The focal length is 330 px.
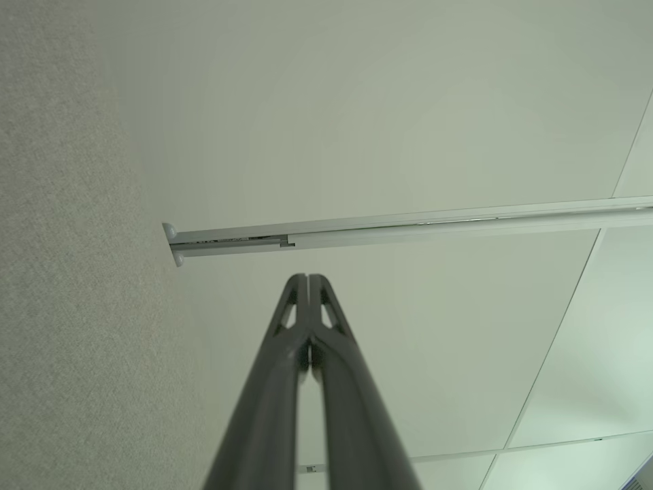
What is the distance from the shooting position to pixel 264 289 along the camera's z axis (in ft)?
2.697

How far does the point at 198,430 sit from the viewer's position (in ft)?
1.212

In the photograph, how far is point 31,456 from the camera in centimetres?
14.7

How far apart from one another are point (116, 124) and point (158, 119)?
39.2 centimetres

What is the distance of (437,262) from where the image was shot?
2.722ft

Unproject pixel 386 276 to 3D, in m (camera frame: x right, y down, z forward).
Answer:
(0.148, 0.080, 0.835)

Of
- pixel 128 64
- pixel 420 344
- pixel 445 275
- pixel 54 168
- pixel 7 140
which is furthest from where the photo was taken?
pixel 420 344

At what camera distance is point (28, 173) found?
17.2 cm

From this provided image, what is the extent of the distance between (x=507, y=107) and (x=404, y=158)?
0.217 m

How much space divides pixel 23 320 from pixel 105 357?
70 mm

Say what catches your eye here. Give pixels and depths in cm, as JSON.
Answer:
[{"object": "metal post", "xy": [424, 220], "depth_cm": 77.7}, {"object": "pale wall", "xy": [390, 102], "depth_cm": 64.6}]

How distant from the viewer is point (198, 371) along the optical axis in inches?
15.79

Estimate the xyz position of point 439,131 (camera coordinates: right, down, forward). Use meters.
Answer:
(0.225, -0.226, 0.679)

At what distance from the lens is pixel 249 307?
0.841 m

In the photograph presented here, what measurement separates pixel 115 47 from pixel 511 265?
36.76 inches

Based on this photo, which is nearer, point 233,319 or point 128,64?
point 128,64

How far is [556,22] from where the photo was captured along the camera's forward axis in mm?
595

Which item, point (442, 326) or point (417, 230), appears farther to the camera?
point (442, 326)
